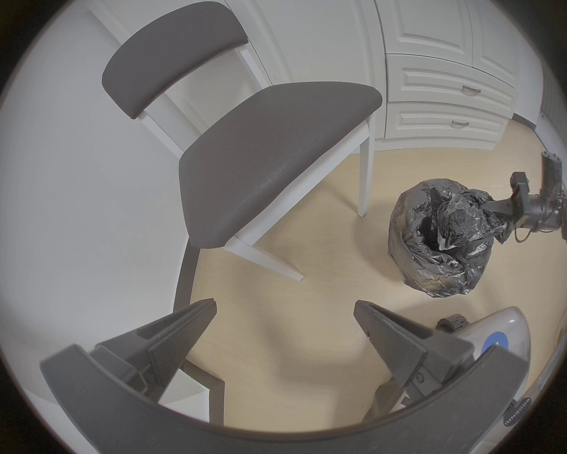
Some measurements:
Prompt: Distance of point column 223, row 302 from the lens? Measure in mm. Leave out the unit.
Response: 609

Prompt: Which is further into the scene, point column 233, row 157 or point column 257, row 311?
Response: point column 257, row 311

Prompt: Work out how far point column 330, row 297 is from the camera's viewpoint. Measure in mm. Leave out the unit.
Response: 471

